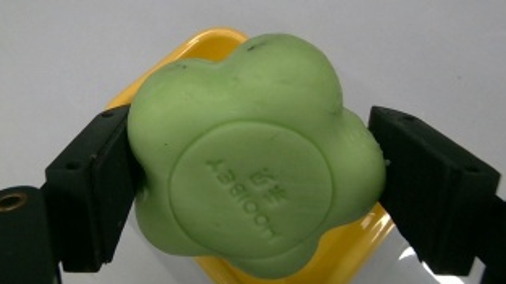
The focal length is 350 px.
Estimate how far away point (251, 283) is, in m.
0.140
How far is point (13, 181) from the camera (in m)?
0.193
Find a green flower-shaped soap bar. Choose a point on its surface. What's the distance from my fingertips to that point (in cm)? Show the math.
Where the fingertips would meet: pixel (250, 136), depth ≈ 11.2 cm
Green flower-shaped soap bar: pixel (259, 158), depth ≈ 7.2 cm
Forward = object depth - fingertip depth = 7.2 - 11.2 = -4.0 cm
Right of the fingertips ≈ -0.1 cm
Down from the fingertips ≈ 0.2 cm
Total distance = √(forward² + right² + down²) = √((-4.0)² + (-0.1)² + 0.2²) = 4.0 cm
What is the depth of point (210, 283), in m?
0.166
